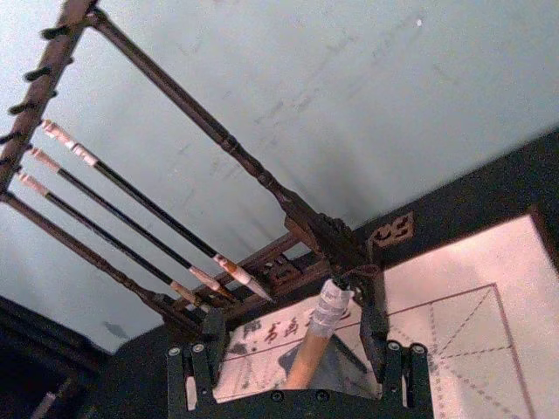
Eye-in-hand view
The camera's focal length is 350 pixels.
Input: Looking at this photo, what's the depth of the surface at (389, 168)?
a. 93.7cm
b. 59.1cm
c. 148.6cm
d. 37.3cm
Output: d
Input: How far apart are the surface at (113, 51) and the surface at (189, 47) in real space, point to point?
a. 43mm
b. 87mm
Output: b
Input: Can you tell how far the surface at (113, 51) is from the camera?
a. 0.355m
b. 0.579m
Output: a
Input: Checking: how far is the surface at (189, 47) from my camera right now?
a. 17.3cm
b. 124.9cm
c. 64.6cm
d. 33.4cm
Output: d
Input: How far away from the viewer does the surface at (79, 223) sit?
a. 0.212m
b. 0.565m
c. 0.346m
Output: b
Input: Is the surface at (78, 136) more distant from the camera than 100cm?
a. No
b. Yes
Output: a
